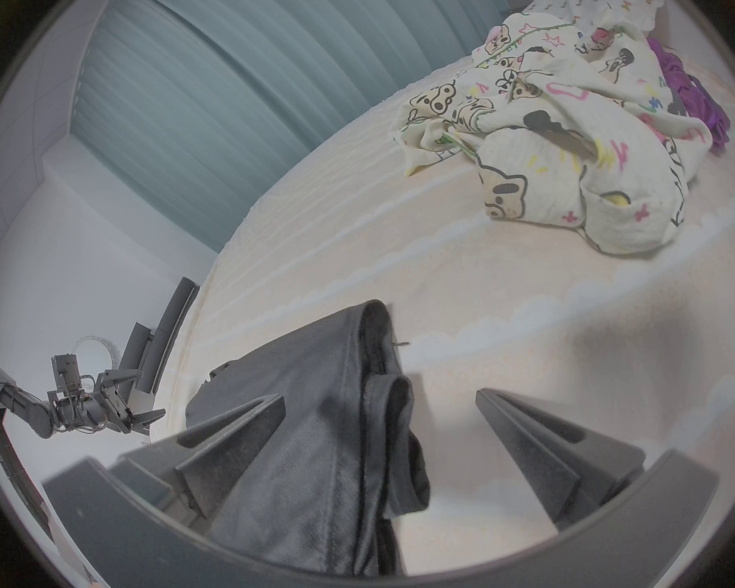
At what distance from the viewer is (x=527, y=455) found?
1.82 inches

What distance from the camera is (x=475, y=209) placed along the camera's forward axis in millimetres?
137

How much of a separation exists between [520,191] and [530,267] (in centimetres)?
4.2

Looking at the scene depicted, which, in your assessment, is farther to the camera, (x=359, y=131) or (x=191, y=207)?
(x=191, y=207)

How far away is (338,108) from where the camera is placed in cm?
101.0

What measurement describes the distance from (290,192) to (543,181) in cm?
69.3

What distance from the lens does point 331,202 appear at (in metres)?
0.320

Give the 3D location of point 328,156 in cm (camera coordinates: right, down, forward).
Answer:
(-12.7, -43.7, 59.3)

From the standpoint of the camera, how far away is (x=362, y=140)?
0.457 meters

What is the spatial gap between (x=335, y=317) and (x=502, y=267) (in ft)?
0.374

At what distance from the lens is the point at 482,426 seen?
0.250 feet

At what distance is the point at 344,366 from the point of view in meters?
0.124

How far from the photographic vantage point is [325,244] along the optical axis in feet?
0.829

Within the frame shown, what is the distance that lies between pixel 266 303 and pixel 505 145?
300mm

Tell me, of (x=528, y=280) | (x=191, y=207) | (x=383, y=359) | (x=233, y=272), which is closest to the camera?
(x=528, y=280)

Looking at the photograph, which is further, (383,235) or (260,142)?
(260,142)

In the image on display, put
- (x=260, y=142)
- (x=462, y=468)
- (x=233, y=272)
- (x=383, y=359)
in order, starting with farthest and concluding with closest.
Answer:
(x=260, y=142)
(x=233, y=272)
(x=383, y=359)
(x=462, y=468)

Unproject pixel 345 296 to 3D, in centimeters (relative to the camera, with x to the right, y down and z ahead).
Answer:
(-1.9, 0.2, 17.8)

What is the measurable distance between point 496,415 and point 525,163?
4.87 inches

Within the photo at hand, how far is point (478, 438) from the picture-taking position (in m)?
0.075

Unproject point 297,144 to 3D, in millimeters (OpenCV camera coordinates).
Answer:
(-480, -1008, 1209)

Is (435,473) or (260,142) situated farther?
(260,142)

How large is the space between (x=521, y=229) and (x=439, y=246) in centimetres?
5.6
